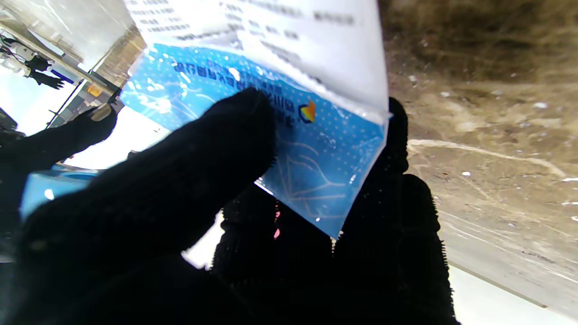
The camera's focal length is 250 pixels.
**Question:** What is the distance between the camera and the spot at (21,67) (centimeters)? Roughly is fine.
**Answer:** 206

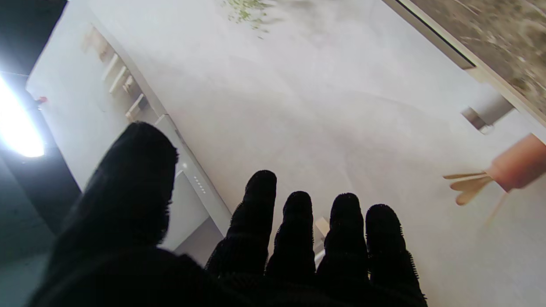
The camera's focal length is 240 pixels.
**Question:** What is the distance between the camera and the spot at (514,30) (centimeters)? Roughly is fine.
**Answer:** 27

